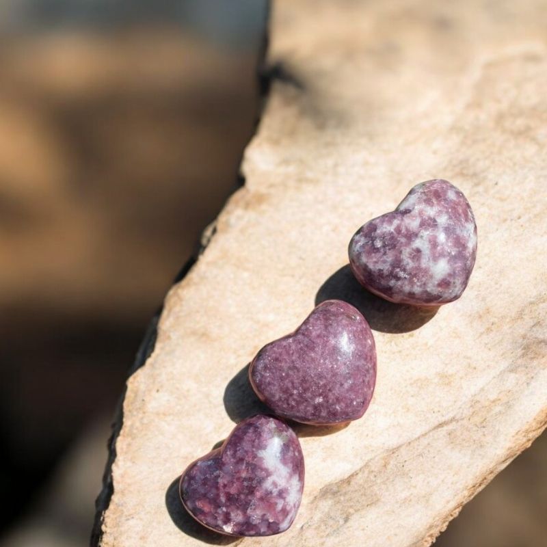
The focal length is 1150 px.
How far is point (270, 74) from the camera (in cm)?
33.5
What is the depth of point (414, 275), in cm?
25.5
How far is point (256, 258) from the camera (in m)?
0.285
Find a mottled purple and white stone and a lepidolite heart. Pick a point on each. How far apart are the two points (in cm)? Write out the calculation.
Mottled purple and white stone: at (418, 247), depth ≈ 25.5 cm
Lepidolite heart: at (318, 367), depth ≈ 24.9 cm
Offset across the image ≈ 3.4 cm
Depth offset = 25.5 - 24.9 = 0.6 cm
Distance = √(offset across the image² + depth offset²) = √(3.4² + 0.6²) = 3.5 cm
